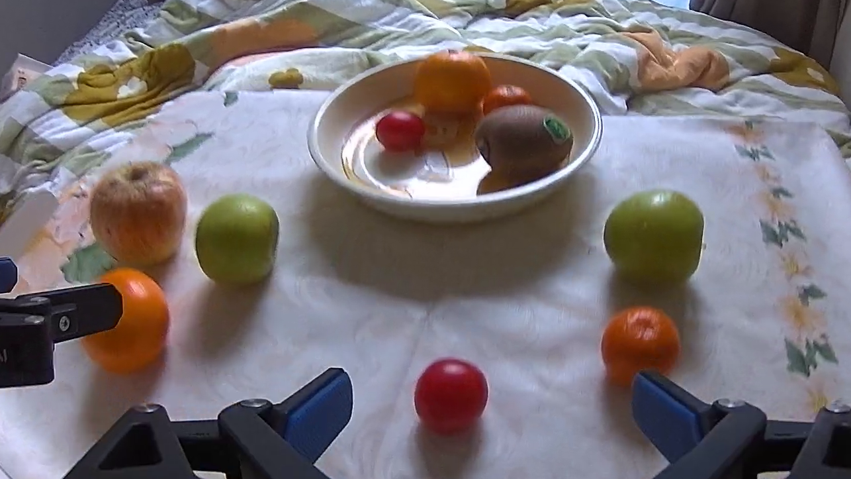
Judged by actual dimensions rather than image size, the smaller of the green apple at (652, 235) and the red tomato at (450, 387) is the red tomato.
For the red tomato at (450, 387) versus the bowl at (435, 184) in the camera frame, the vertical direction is down.
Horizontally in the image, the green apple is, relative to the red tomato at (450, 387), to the right.
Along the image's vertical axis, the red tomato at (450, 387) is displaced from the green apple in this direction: down.
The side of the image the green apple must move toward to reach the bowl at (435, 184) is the left.
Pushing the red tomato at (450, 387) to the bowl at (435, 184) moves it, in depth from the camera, farther
